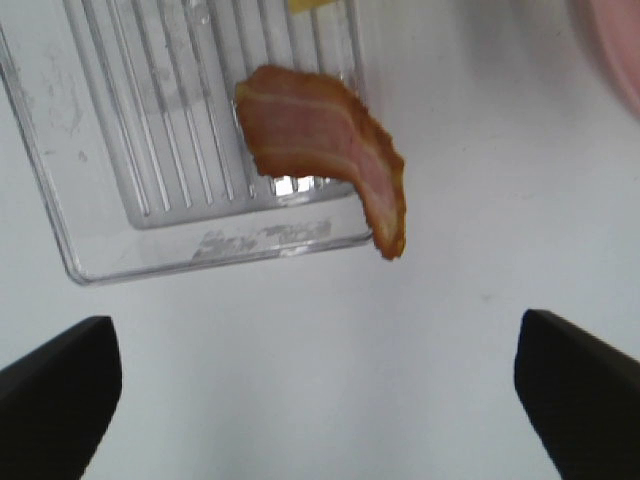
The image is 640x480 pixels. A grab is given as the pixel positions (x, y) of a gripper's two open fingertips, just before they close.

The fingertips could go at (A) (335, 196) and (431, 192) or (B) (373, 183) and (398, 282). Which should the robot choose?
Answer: A

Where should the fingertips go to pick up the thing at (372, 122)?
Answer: [[337, 176], [427, 162]]

